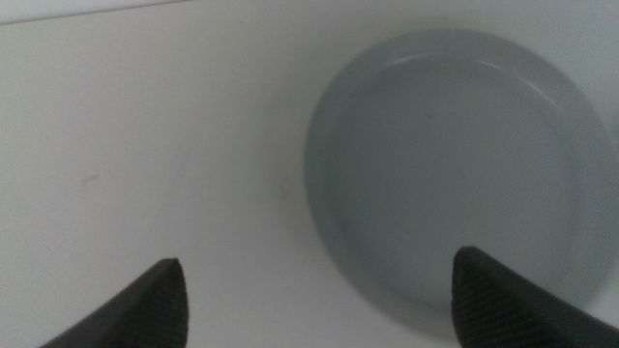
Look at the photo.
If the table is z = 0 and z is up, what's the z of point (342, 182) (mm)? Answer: 0 mm
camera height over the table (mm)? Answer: 243 mm
